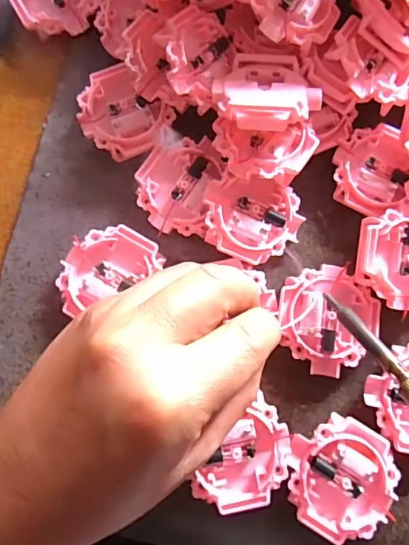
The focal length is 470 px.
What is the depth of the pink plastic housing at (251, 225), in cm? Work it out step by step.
Edges: (204, 220), (304, 220)
Physical size ≈ 5.3 cm
Size in pixels = 304 - 204 = 100 px
Distance = focal length * physical size / size in pixels = 470 * 5.3 / 100 = 24.9 cm
